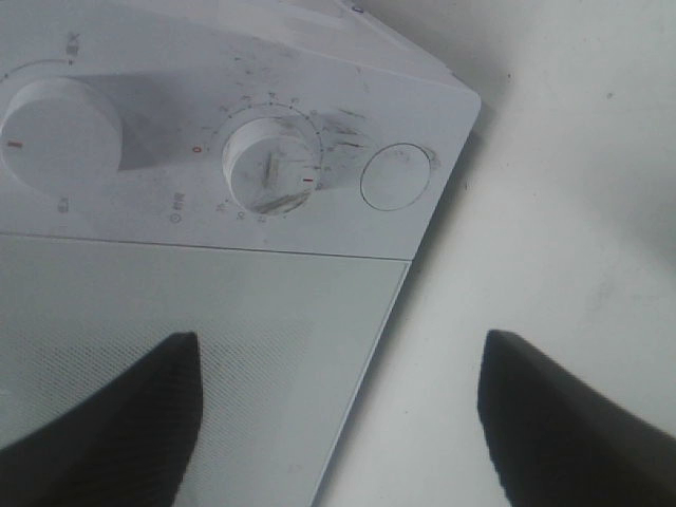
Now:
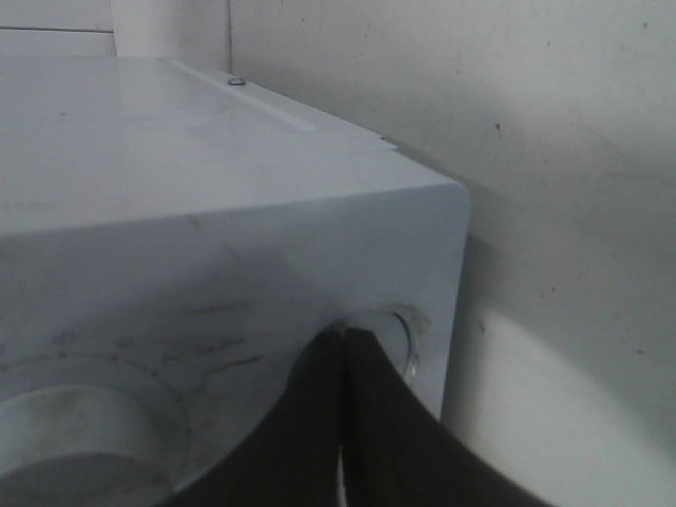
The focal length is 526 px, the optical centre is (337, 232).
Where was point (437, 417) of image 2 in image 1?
[426, 224]
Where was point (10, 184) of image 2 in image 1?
[280, 28]
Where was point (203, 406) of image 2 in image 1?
[329, 158]
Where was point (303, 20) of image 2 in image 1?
out of view
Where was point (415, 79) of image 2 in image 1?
[475, 38]
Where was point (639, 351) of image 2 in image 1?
[533, 194]
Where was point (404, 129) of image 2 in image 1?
[458, 67]
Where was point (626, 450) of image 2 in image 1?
[513, 242]
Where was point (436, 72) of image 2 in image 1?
[488, 37]
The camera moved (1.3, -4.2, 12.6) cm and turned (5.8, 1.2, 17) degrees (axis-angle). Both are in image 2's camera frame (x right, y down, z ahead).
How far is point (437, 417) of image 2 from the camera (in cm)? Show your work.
Same point in image 1: (426, 224)
Lens distortion: small
Corrected for the turn = (426, 224) rotated by (-5.8, -1.2, -17) degrees = (417, 252)
Parallax in y = 252 - 417 = -165 px
Pixels from centre = 252 - 232 = 20 px
Depth = (focal length * move down - pixels from centre * move ahead) / parallax = (526 * (-4.2) - 20 * 12.6) / (-165) = (-2209.2 - 252) / (-165) = -2461.2 / (-165) = 14.9 cm
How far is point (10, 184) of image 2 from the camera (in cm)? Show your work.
Same point in image 1: (280, 28)
Lens distortion: small
Corrected for the turn = (280, 28) rotated by (-5.8, -1.2, -17) degrees = (223, 112)
Parallax in x = 223 - 10 = 213 px
Pixels from centre = 223 - 337 = -114 px
Depth = (focal length * move right - pixels from centre * move ahead) / parallax = (526 * 1.3 - (-114) * 12.6) / 213 = (683.8 - (-1436.4)) / 213 = 2120.2 / 213 = 10.0 cm
